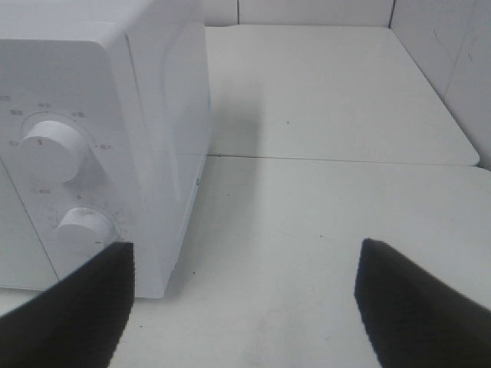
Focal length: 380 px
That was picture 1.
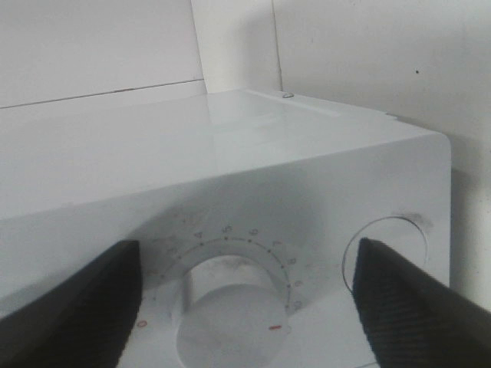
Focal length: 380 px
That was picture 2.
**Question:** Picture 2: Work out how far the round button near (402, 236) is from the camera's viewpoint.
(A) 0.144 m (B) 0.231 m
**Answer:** (A)

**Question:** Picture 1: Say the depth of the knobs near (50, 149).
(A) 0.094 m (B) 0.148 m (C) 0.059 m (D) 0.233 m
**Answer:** (D)

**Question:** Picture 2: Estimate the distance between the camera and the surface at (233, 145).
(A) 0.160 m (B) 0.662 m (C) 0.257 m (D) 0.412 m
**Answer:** (A)

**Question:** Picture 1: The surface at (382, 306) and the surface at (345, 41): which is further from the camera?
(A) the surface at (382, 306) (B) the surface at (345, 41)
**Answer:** (B)

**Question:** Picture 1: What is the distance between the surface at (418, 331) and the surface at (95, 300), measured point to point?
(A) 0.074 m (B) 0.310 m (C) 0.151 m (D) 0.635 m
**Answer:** (A)

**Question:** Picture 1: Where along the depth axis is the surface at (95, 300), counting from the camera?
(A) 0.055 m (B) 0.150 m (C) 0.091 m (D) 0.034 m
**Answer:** (C)

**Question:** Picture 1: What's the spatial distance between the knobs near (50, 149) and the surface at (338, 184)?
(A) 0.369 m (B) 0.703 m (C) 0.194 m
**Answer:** (A)

